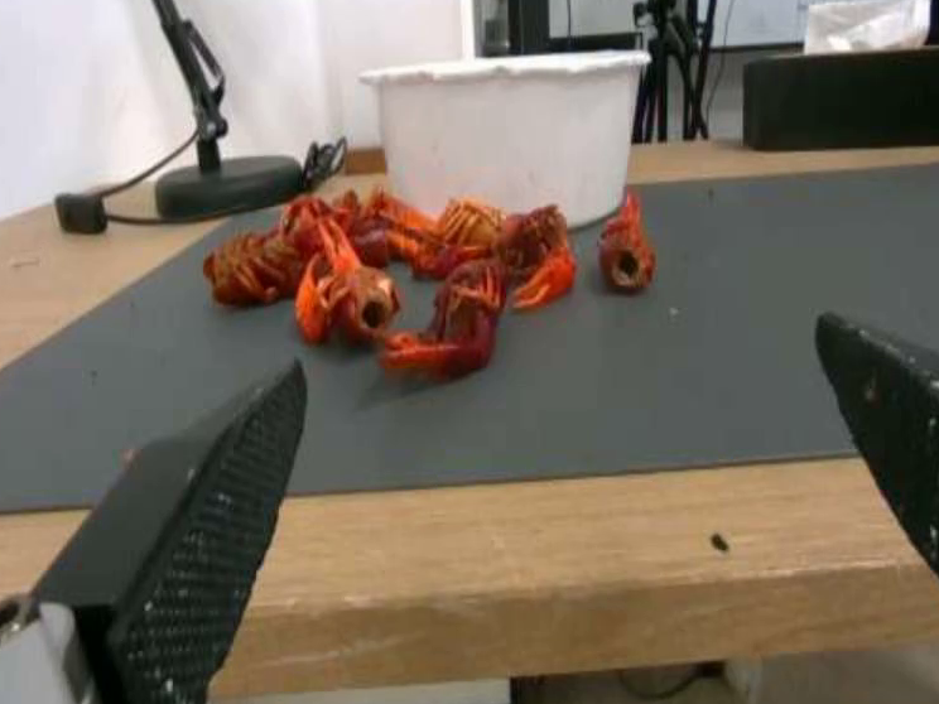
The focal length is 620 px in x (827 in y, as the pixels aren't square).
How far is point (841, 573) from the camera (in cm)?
15.8
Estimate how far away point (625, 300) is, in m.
0.327
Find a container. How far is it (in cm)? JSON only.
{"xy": [529, 131], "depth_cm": 40.8}
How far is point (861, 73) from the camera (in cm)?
65.3
